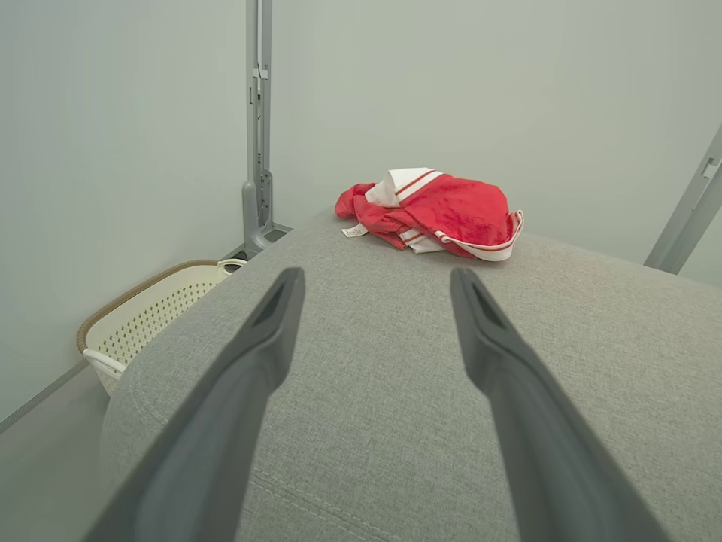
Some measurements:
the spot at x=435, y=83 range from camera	779 millimetres
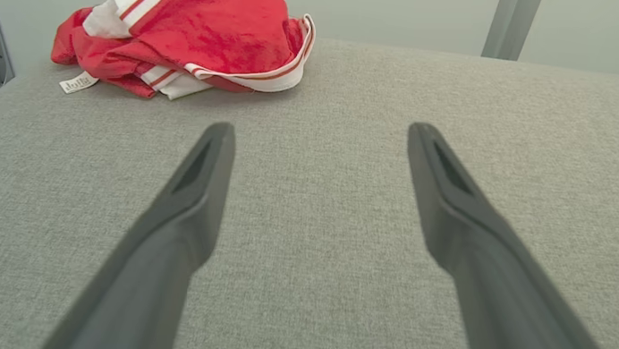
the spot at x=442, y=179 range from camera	88 millimetres
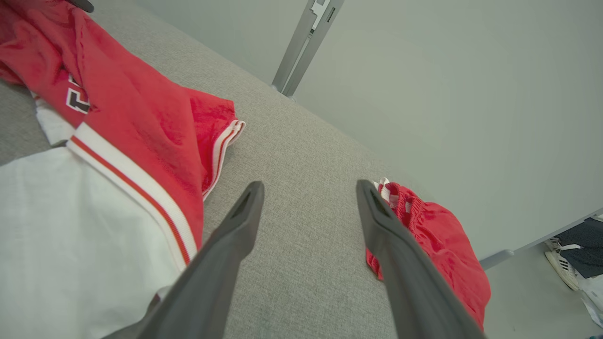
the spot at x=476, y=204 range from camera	764 millimetres
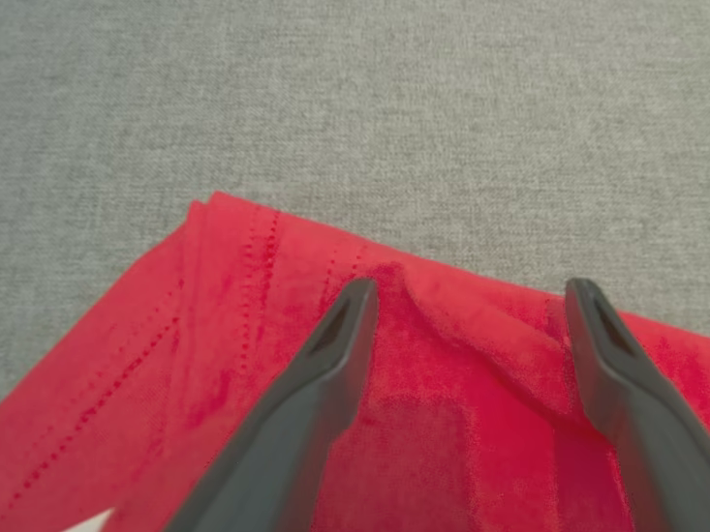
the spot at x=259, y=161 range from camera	143 millimetres
